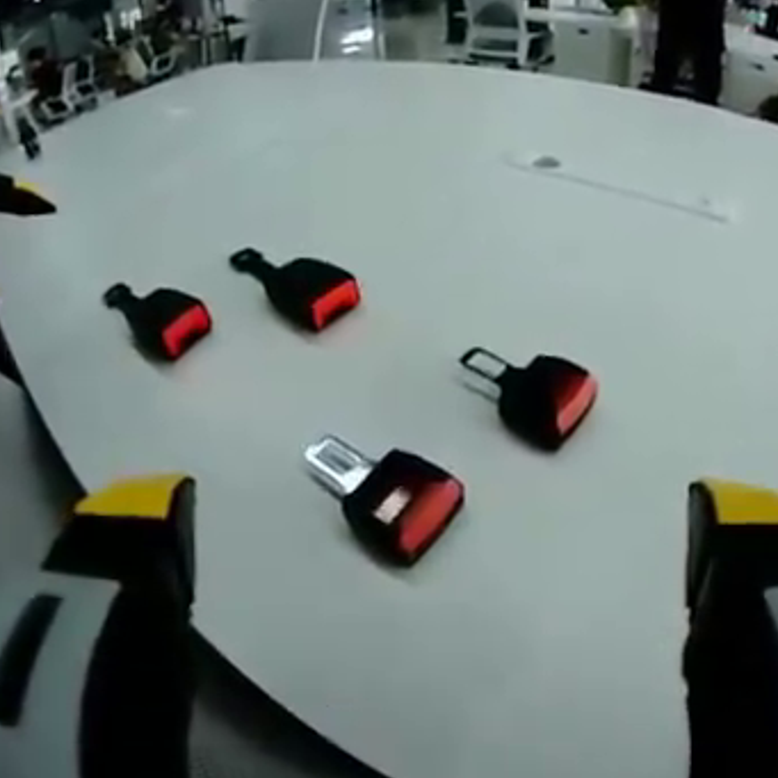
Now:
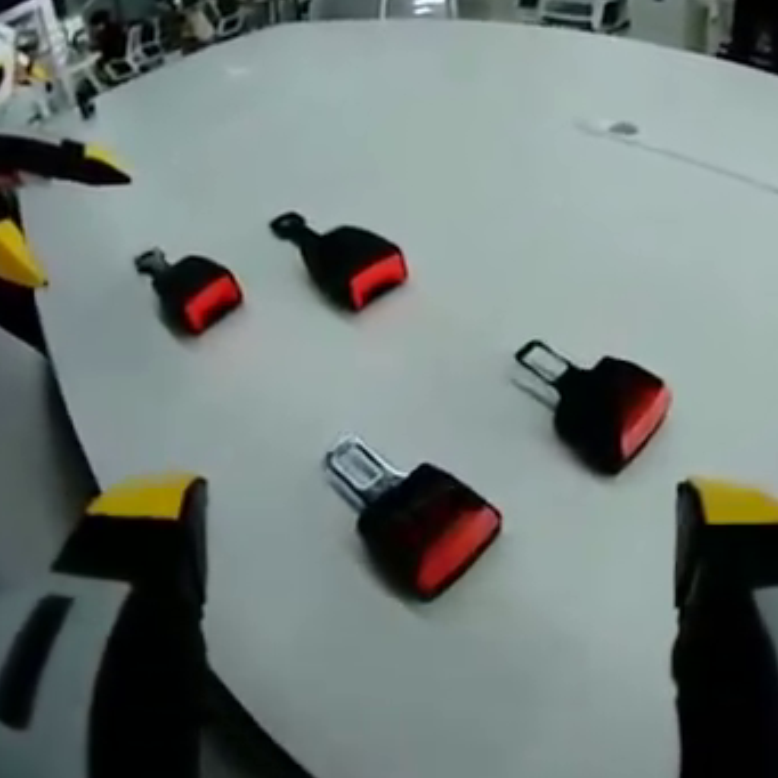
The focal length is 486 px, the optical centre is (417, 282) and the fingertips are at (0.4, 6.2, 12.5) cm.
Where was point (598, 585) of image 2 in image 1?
[551, 542]
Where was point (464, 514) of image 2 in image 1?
[433, 488]
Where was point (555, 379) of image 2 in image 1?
[496, 377]
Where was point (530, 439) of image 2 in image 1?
[477, 426]
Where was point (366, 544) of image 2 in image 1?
[347, 522]
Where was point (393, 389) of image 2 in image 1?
[357, 394]
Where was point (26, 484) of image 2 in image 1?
[14, 501]
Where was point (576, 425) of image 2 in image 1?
[517, 413]
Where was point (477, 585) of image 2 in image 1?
[448, 549]
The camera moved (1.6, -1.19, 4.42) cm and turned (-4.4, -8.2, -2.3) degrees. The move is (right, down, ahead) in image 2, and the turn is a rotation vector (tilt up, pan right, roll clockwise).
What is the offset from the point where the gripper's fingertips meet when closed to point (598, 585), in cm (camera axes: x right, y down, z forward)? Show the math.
Same point in image 1: (551, 542)
Lens distortion: too large to triangulate
Depth ≈ 17.3 cm
Right of the camera ≈ 8.0 cm
Down from the camera ≈ 13.3 cm
Offset = (right, down, depth) − fingertips = (8.0, 13.3, 17.3) − (0.4, 6.2, 12.5) = (7.6, 7.1, 4.8) cm
If I closed now, would that point be between the fingertips? no
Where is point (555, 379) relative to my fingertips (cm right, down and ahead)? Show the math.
Same point in image 1: (496, 377)
Lens distortion: small
With the camera's turn undone = (496, 377) rotated by (4.4, 8.2, 2.3) degrees = (565, 346)
Parallax in y = 346 − 379 = -33 px
Pixels from centre = 346 − 282 = 64 px
Depth = (focal length × move down − pixels from centre × move ahead) ÷ parallax = (486 × (-1.19) − 64 × 4.42) ÷ (-33) = (-578.34 − 282.88) ÷ (-33) = -861.22 ÷ (-33) = 26.1 cm
Right of the camera ≈ 7.7 cm
Down from the camera ≈ 5.5 cm
Offset = (right, down, depth) − fingertips = (7.7, 5.5, 26.1) − (0.4, 6.2, 12.5) = (7.3, -0.7, 13.6) cm
If I closed now, would that point be between the fingertips? no
